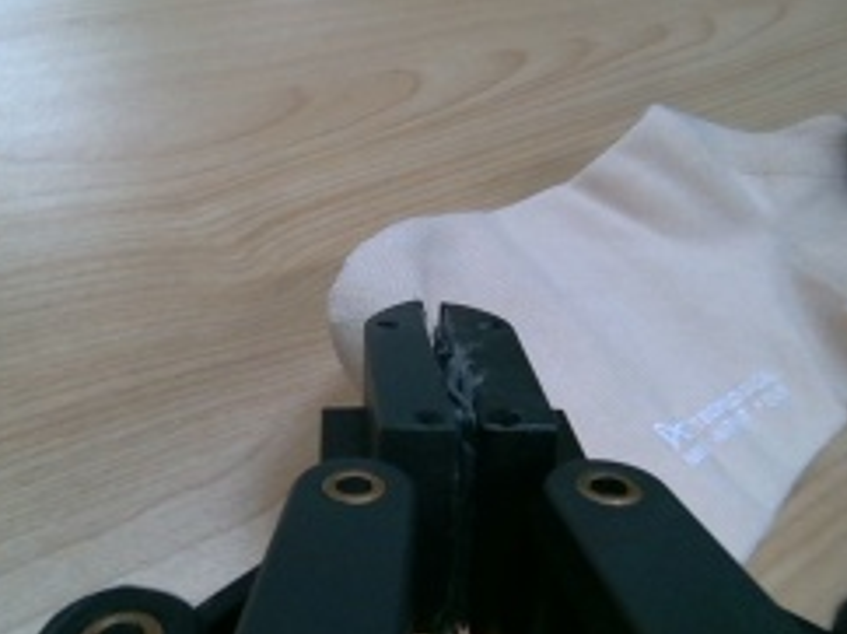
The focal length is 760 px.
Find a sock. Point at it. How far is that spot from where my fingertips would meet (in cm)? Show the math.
Where the fingertips would meet: at (426, 401), depth: about 11.2 cm
Sock: at (698, 281), depth: about 18.9 cm
Ahead = object depth - fingertip depth = 18.9 - 11.2 = 7.7 cm
Right of the fingertips: about 7.6 cm
Down from the fingertips: about -2.5 cm
Distance = sqrt(ahead^2 + right^2 + down^2) = sqrt(7.7^2 + 7.6^2 + (-2.5)^2) = 11.1 cm
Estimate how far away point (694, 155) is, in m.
0.195
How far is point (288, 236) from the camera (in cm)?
18.1
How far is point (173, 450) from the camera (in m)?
0.140
